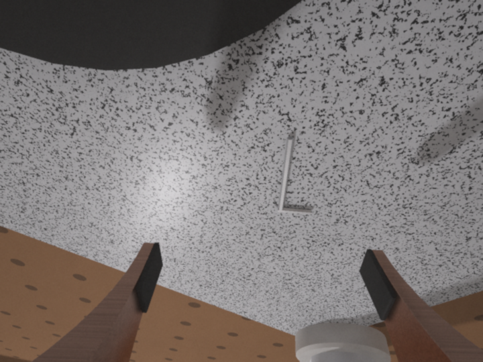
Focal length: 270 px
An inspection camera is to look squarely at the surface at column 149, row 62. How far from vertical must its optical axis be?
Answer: 0°
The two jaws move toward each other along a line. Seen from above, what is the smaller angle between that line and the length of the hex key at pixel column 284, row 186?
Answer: 89°
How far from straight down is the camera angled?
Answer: 43°
